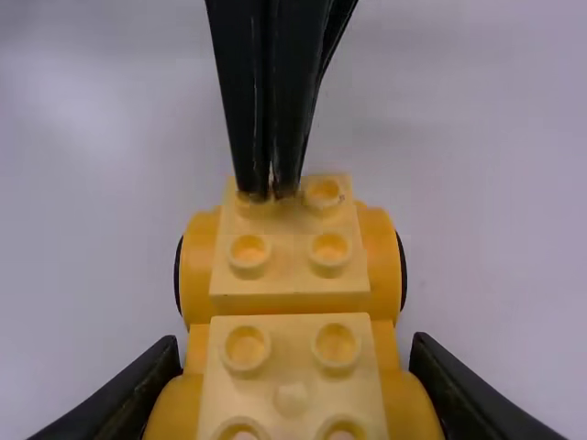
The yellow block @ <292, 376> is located three centimetres from the end effector's fingertips.
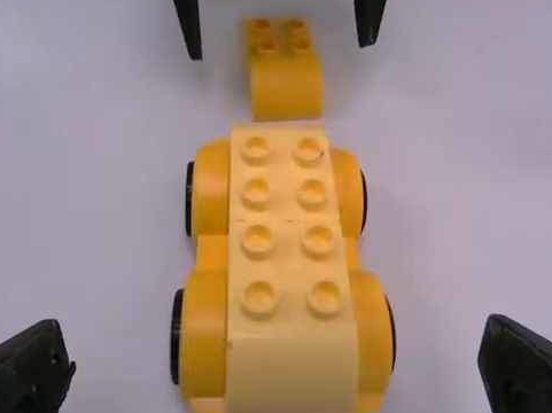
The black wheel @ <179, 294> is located four centimetres from the end effector's fingertips.
